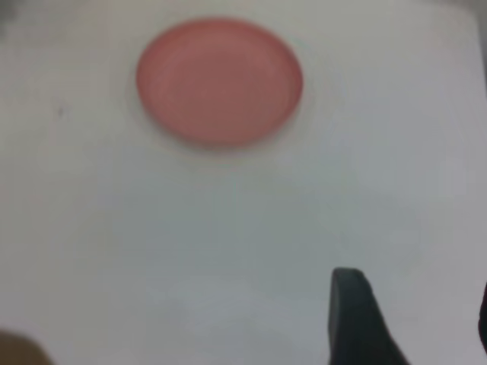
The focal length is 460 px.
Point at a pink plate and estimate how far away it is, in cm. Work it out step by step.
Pixel: (219, 81)
Edge pixels: (136, 82), (302, 82)
Span in pixels = 302 - 136 = 166 px
True span ≈ 20.5 cm
Distance from the camera = focal length · true span / span in pixels = 460 · 20.5 / 166 = 56.8 cm
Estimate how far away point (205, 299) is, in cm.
44.0
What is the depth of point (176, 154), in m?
0.525
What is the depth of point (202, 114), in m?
0.554
